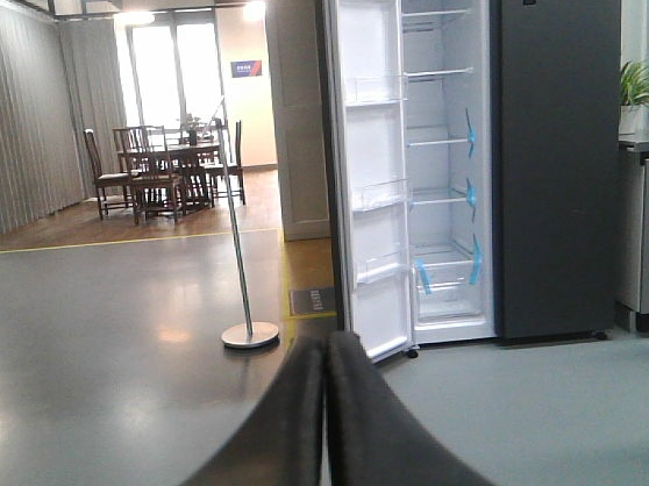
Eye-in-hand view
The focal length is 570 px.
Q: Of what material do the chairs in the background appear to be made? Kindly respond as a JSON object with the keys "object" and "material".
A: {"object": "chairs", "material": "wood"}
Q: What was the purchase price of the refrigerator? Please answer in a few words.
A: The photo cannot show that.
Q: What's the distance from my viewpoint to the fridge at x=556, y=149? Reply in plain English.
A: The camera is separated from the fridge at x=556, y=149 by 2.27 m.
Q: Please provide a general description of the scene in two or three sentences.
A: The photograph shows an indoor space with a smooth, reflective floor and a dark refrigerator on the right, one door of which stands open to reveal empty white shelves. A slender stand with a round base is positioned near the centre, and a table surrounded by dark chairs is visible in front of bright windows in the background. Dark gripper fingers extend into view from the bottom edge.
